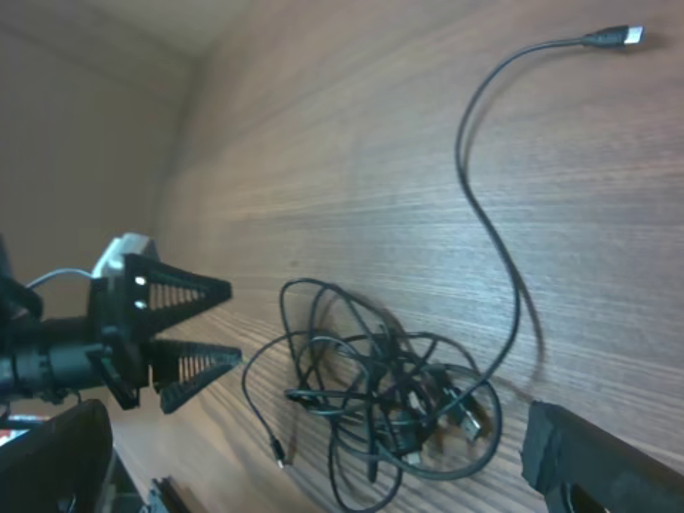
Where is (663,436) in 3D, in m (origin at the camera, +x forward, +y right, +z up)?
(0.201, 0.137, -0.077)

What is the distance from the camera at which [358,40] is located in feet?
1.56

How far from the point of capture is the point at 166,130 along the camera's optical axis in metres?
0.96

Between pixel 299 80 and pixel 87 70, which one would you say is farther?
pixel 87 70

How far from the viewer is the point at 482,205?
0.999ft

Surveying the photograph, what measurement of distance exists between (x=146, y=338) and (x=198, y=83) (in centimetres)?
76.1

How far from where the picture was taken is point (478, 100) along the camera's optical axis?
1.077 ft

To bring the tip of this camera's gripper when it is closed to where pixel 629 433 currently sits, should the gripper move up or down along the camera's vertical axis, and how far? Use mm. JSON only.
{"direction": "down", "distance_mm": 45}

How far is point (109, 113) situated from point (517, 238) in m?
0.89

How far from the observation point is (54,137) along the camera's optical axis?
849mm

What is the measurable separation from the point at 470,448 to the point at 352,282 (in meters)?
0.16

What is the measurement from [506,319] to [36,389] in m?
0.31

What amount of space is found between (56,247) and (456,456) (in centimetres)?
85.1

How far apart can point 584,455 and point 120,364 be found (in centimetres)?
30.1

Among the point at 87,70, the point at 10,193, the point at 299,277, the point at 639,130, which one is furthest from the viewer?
the point at 87,70

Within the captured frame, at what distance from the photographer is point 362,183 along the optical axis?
410 mm

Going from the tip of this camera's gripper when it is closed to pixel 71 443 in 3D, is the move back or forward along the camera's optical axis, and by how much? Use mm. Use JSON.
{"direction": "back", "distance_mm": 17}

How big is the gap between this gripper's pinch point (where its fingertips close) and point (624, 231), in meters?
0.20

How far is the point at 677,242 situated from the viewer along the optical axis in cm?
21.4

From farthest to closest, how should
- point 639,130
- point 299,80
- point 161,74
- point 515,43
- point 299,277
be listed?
1. point 161,74
2. point 299,80
3. point 299,277
4. point 515,43
5. point 639,130

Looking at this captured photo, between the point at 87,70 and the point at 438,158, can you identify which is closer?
the point at 438,158

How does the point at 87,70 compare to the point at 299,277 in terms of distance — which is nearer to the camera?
the point at 299,277

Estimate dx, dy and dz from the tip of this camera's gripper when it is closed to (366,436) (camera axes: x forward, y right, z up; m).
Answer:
(0.226, 0.021, -0.090)

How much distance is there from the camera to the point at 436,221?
0.33 m

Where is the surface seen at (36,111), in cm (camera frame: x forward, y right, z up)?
(83.3, -57.0, 27.0)

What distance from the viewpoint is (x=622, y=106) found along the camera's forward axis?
249 mm

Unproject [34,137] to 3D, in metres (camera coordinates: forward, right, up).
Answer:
(0.832, -0.572, 0.222)
